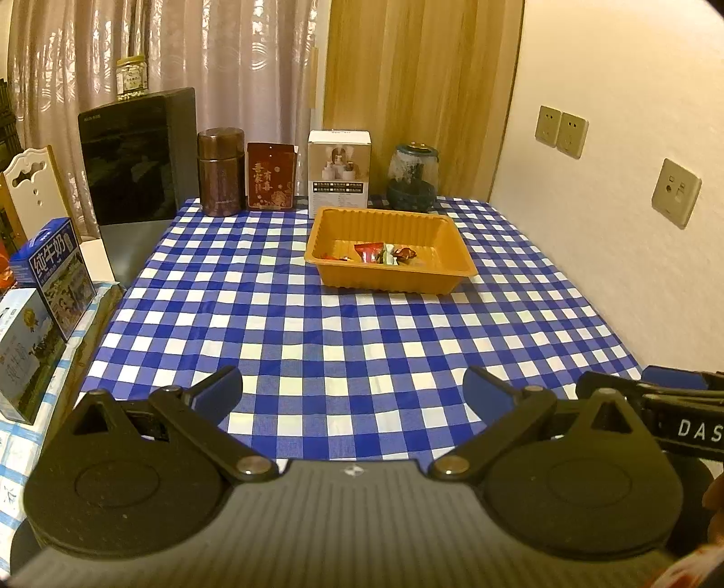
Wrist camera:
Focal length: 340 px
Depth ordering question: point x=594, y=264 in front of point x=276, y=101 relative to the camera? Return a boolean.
True
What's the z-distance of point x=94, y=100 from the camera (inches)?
About 46.6 in.
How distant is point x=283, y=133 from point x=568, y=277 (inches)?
About 56.0 in.
